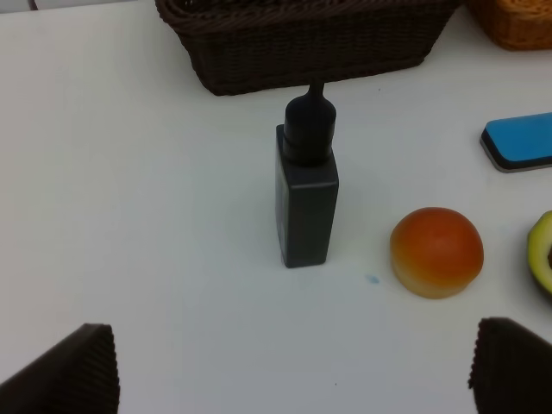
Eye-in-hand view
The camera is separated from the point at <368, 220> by 44.7 centimeters.
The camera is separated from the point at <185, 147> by 50.2 centimeters.
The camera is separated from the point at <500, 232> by 44.0 centimeters.
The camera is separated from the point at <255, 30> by 47.7 centimeters.
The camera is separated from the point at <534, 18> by 55.9 centimeters.
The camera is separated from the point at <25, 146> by 49.8 centimeters.
